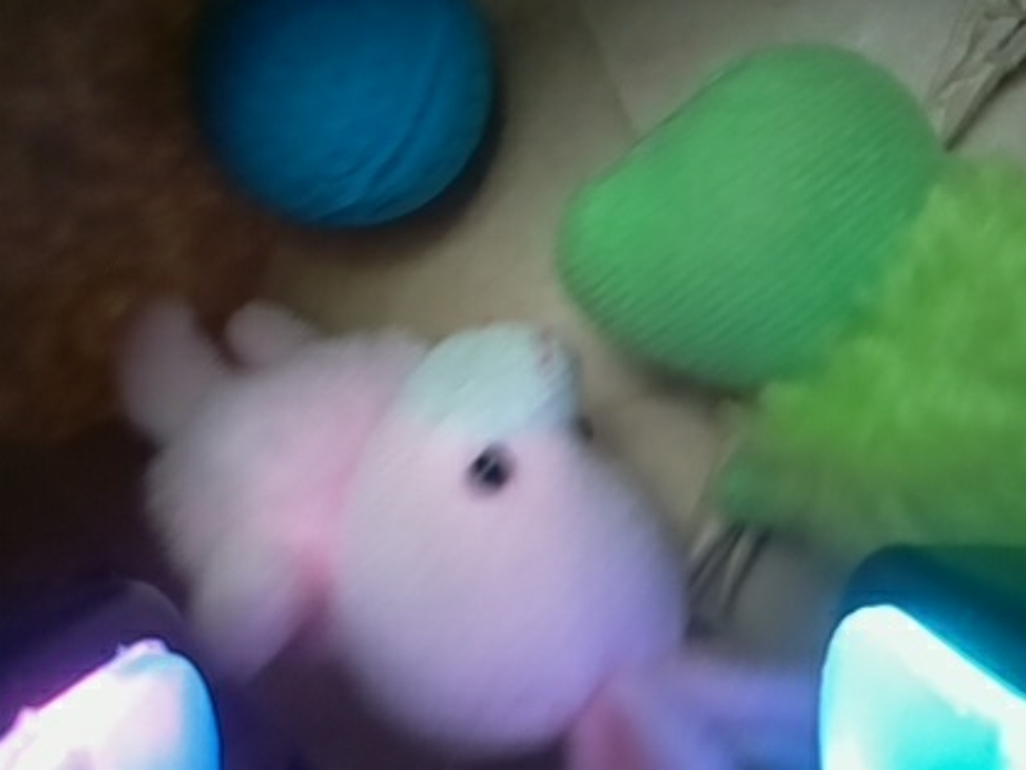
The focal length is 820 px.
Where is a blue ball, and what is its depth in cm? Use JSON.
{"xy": [345, 72], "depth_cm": 9.9}
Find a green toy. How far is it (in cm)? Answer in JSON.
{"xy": [751, 212], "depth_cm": 7.2}
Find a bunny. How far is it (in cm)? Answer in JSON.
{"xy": [441, 581], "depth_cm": 7.6}
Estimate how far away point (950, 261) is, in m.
0.07
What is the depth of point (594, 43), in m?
0.12
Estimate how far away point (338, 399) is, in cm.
9.1
